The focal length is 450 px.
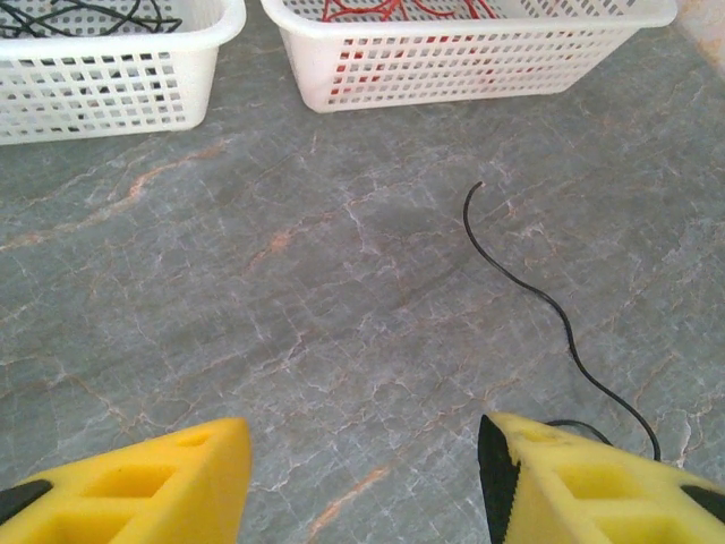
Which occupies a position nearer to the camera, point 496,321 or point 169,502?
point 169,502

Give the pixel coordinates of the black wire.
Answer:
(532, 289)

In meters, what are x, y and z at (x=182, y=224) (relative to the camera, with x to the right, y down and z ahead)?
(-0.125, -0.034, 0.318)

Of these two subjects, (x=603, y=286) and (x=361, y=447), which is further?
(x=603, y=286)

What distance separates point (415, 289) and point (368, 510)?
147 mm

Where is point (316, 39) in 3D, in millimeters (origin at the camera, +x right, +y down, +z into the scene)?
(-26, -149, 283)

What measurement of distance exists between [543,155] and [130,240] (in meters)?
0.36

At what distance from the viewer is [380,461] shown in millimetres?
264

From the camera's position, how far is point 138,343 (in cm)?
27.4

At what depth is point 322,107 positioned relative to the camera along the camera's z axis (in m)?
0.38

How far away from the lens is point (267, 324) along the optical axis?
293 millimetres

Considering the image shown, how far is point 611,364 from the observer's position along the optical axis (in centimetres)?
32.0

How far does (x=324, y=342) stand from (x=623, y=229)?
0.28m

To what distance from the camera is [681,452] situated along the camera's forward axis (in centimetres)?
29.6

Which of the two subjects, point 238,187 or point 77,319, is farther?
point 238,187

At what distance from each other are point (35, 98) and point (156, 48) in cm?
9.5

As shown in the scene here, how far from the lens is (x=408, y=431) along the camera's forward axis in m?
0.28

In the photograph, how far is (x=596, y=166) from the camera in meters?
0.42
